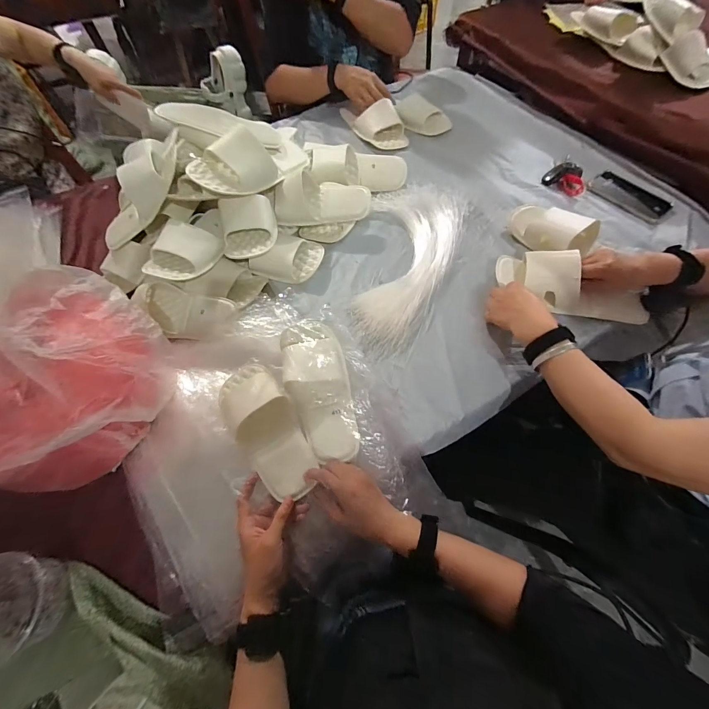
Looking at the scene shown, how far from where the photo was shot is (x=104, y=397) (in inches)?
15.85

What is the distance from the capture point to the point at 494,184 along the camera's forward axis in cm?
73.4

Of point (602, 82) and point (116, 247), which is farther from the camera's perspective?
point (602, 82)

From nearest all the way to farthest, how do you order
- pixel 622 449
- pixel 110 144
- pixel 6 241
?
pixel 622 449 → pixel 6 241 → pixel 110 144

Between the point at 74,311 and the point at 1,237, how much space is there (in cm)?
45.6

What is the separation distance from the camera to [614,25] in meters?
0.735

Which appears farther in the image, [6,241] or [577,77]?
[577,77]

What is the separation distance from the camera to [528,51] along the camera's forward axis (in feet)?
2.702

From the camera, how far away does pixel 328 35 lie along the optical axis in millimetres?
863

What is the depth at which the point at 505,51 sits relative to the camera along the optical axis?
0.851 metres

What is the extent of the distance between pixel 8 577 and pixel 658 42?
4.893 feet

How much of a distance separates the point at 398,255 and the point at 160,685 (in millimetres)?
726

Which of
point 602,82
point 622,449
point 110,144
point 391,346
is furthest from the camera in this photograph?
point 110,144

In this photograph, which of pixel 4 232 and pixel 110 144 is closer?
pixel 4 232

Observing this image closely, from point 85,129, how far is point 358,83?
856 millimetres

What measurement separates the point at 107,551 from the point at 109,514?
0.047 m

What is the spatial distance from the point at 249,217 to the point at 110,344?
1.111 ft

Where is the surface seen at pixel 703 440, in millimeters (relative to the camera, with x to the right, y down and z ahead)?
(367, 91, 335)

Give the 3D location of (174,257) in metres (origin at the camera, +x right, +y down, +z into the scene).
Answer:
(-0.314, -0.169, 0.556)

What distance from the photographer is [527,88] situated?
2.770 ft

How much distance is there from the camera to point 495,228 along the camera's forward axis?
26.45 inches

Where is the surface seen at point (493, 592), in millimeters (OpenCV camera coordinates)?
(157, 268, 359)

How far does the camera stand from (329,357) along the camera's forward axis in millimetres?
502
